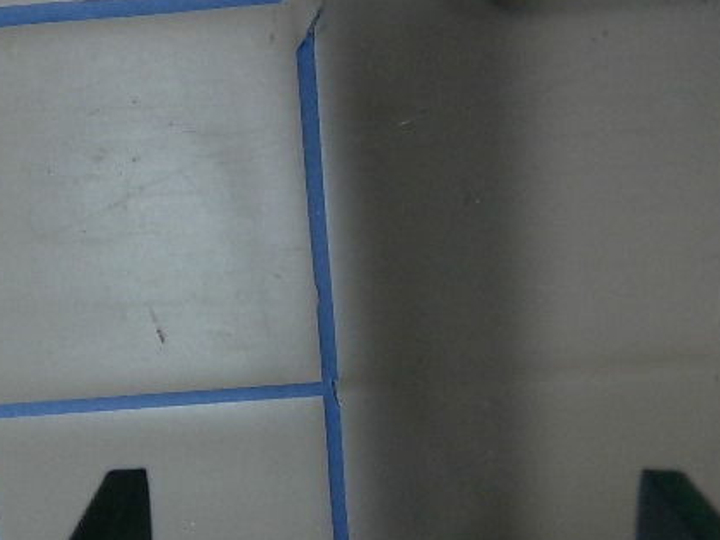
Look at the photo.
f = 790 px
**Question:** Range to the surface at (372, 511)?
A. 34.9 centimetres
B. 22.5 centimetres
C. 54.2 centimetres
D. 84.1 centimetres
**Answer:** C.

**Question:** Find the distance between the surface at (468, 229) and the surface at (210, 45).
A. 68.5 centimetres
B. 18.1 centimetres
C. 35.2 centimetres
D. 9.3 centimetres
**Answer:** B.

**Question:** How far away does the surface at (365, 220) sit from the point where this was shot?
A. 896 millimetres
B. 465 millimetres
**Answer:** B.

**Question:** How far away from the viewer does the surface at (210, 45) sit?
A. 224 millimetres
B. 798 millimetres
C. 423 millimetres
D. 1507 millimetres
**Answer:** C.

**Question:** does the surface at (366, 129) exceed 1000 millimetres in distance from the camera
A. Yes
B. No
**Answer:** B.

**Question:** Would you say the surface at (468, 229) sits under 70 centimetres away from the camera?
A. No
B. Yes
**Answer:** B.

